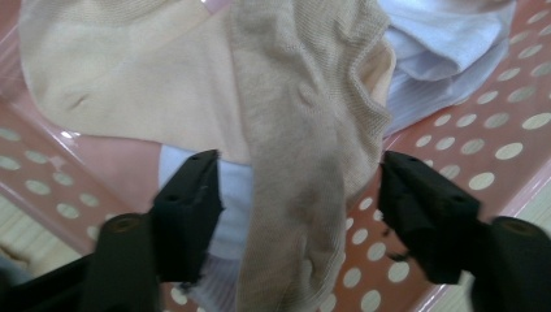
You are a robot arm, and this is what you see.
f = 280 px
Query: What's the depth to the white sock at column 443, row 59? Reply in plain English.
Result: From the lens, the white sock at column 443, row 59 is about 0.126 m away.
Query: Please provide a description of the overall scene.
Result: A pink perforated plastic basket holds several beige and white socks. The dark fingers of a gripper extend into the view from the lower left and lower right. A pale surface is visible beyond the edges of the basket.
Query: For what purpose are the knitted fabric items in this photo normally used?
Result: Covering and warming the feet.
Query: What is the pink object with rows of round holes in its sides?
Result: A plastic basket.
Query: Which is closer: the surface at column 192, row 108, the surface at column 316, row 17? Reply in plain English.
Result: Looking at the surface at column 192, row 108 and the surface at column 316, row 17, what sits nearer the lens is the surface at column 316, row 17.
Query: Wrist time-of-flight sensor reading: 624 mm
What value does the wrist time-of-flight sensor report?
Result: 624 mm.
